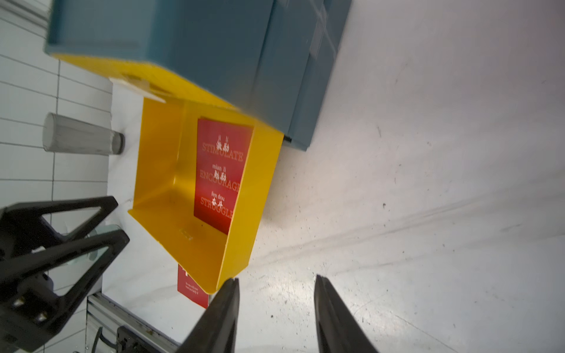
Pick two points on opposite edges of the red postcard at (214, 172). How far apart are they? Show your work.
True span ≈ 14.3 cm
Edges: (203, 221), (226, 123)
Span in the image = √((226 − 203)² + (221 − 123)²) = 101 px
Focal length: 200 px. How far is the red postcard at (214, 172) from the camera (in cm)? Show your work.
Depth = focal length × true span ÷ span in the image = 200 × 14.3 ÷ 101 = 28.3 cm
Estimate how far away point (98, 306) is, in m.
0.562
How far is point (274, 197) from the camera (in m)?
0.314
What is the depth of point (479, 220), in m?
0.199
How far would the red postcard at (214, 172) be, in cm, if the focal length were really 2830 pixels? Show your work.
Depth = focal length × true span ÷ span in the image = 2830 × 14.3 ÷ 101 = 400.7 cm
